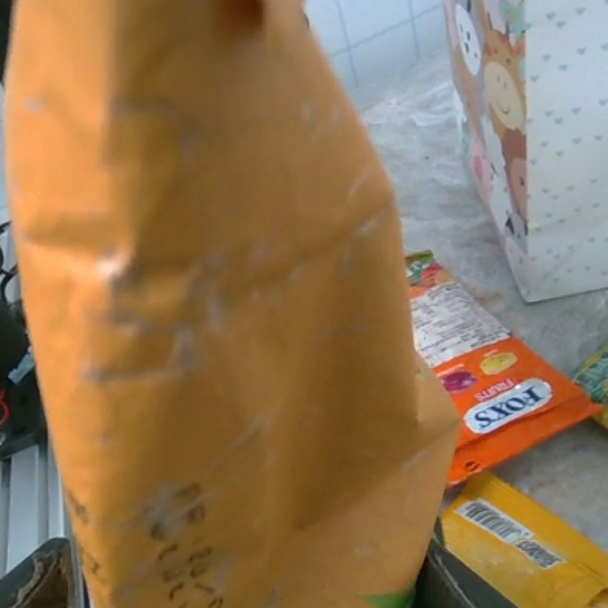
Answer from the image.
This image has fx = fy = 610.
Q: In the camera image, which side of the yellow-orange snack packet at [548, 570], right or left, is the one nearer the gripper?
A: left
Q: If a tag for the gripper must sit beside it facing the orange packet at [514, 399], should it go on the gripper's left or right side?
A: right
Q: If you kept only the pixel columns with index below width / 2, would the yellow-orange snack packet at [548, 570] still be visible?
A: no
